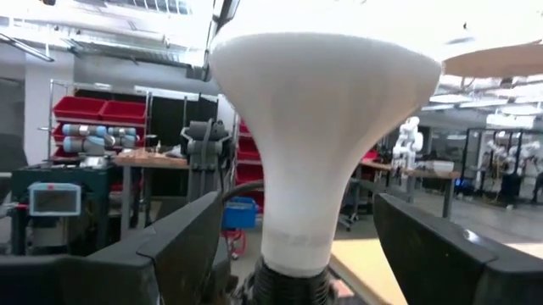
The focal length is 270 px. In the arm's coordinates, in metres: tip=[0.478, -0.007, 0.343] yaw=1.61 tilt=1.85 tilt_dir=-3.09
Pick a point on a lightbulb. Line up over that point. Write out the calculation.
Lightbulb: at (327, 145)
Going straight down, the gripper lands at: (299, 202)
Gap right in the image ≈ 0.007 m
Gap up in the image ≈ -0.009 m (measured parallel to the ground, though from here the point appears above the landing spot)
Image right, in the arm's axes = (cos(yaw), sin(yaw)) = (cos(1.61), sin(1.61)) = (-0.039, 0.999)
Image up, in the arm's axes = (-sin(yaw), cos(yaw)) = (-0.999, -0.039)
Move = gap right × image right + gap up × image up = 0.007 × (-0.039, 0.999) + (-0.009) × (-0.999, -0.039) = (0.009, 0.007) m
New position = tip + move = (0.478, -0.007) + (0.009, 0.007) = (0.487, 0.000) m
Distance to move = √(0.009² + 0.007²) = 0.011 m
Lined up before moving (within 0.02 m)? 0.011 < 0.02, so yes
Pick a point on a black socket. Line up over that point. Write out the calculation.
Black socket: at (292, 284)
Going straight down, the gripper lands at: (299, 202)
Gap right in the image ≈ 0.000 m
Gap up in the image ≈ 0.001 m
Image right, in the arm's axes = (cos(yaw), sin(yaw)) = (cos(1.61), sin(1.61)) = (-0.039, 0.999)
Image up, in the arm's axes = (-sin(yaw), cos(yaw)) = (-0.999, -0.039)
Move = gap right × image right + gap up × image up = 0.000 × (-0.039, 0.999) + 0.001 × (-0.999, -0.039) = (-0.001, 0.000) m
New position = tip + move = (0.478, -0.007) + (-0.001, 0.000) = (0.477, -0.007) m
Distance to move = √((-0.001)² + 0.000²) = 0.001 m
Lined up before moving (within 0.02 m)? 0.001 < 0.02, so yes
